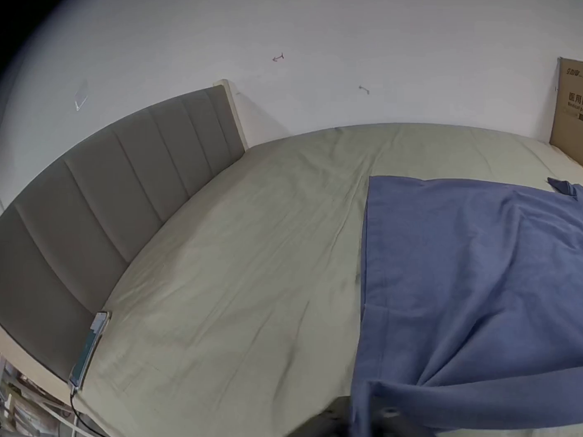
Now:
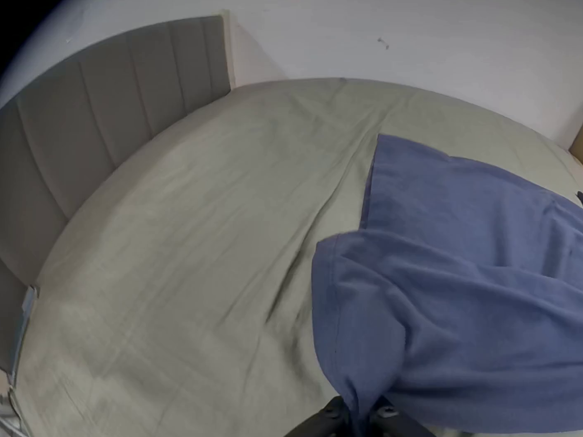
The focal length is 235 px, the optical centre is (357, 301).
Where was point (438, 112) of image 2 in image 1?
[419, 143]
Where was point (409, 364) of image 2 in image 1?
[396, 304]
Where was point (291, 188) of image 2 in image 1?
[315, 225]
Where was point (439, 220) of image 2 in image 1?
[414, 227]
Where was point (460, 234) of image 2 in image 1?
[429, 233]
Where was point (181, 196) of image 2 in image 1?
[237, 239]
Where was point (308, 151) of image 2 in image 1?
[322, 198]
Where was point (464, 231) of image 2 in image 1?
[432, 231]
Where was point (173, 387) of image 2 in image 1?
[254, 341]
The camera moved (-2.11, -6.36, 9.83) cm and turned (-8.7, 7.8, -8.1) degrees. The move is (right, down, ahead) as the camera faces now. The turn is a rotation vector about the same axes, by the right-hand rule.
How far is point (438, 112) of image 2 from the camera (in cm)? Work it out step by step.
In image 1: (419, 143)
Lens distortion: too large to triangulate
Depth ≈ 42.6 cm
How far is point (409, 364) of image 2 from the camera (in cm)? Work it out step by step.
In image 1: (396, 304)
Lens distortion: small
With the camera's turn undone = (396, 304) rotated by (8.7, -7.8, 8.1) degrees = (366, 272)
Disparity in y = 272 − 364 = -92 px
Pixels from centre = 272 − 301 = -29 px
Depth = (focal length × move down − pixels from centre × move ahead) ÷ disparity = (235 × (-6.36) − (-29) × 9.83) ÷ (-92) = (-1494.6 − (-285.07)) ÷ (-92) = -1209.53 ÷ (-92) = 13.1 cm
